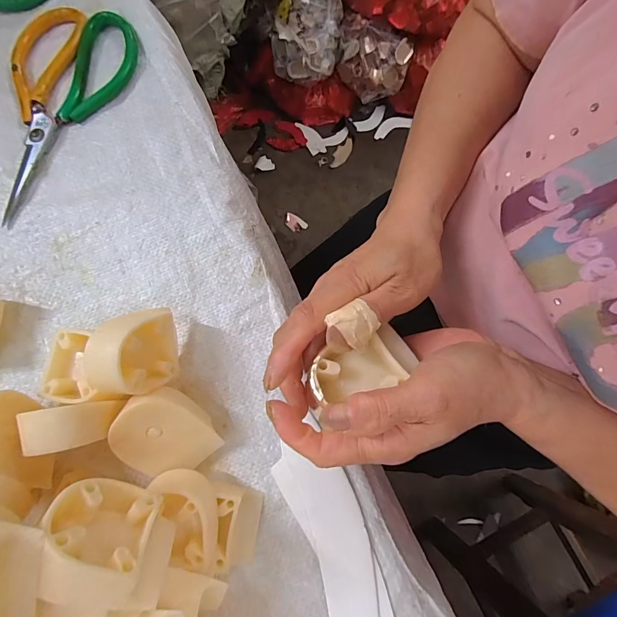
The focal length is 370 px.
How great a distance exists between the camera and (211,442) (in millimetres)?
244

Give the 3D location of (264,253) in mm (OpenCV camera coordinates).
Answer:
(-35, -45, 295)

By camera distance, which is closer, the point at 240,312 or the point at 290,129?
the point at 240,312

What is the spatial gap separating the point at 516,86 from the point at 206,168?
239 millimetres

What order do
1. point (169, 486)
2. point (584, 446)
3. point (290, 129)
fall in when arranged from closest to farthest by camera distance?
point (584, 446) → point (169, 486) → point (290, 129)

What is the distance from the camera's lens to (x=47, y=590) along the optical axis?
15.8 centimetres

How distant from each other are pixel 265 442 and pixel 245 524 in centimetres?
5.2

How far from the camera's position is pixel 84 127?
29.9cm

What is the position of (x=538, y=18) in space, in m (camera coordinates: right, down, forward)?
(0.140, -0.176, 0.215)

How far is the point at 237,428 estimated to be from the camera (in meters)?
0.262

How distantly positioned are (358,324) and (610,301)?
0.120 m

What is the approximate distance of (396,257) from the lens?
204 millimetres

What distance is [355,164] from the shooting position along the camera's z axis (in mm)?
1065

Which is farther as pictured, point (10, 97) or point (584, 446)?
point (10, 97)

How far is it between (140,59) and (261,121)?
82.7 centimetres

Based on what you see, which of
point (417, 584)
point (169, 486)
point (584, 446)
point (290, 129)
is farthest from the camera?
point (290, 129)

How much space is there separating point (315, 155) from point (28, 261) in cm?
91.8

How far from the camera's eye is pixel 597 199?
172 mm

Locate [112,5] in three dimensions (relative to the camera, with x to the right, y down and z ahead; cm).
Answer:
(-17.1, -26.3, 31.0)

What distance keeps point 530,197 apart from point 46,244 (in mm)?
337

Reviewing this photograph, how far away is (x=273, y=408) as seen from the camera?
19.3 cm

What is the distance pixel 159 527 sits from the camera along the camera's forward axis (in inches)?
7.84
